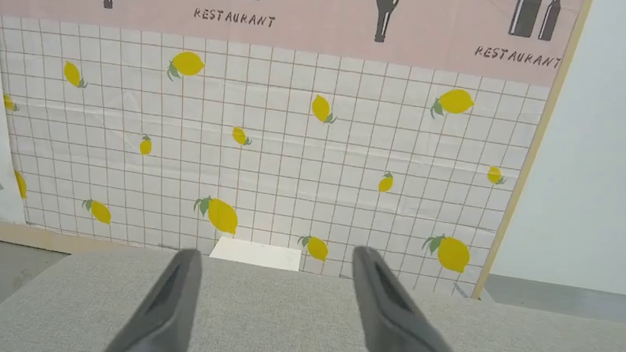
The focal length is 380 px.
Please check if the lemon-print sheet near column 320, row 153's width goes beyond 30 inches. Answer in JSON. Answer: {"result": false}
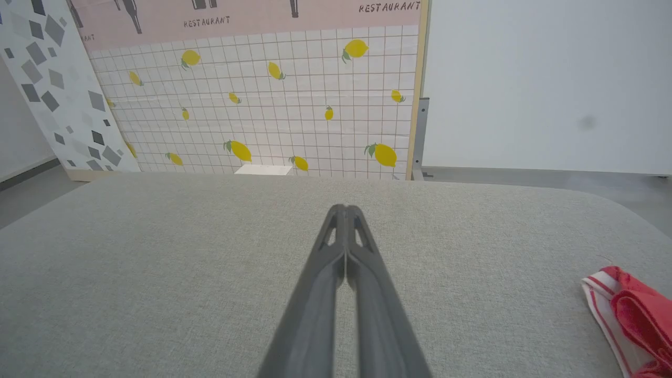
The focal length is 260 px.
Please check if the lemon-patterned grid near column 295, row 95's width goes beyond 34 inches. Answer in JSON. Answer: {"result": false}
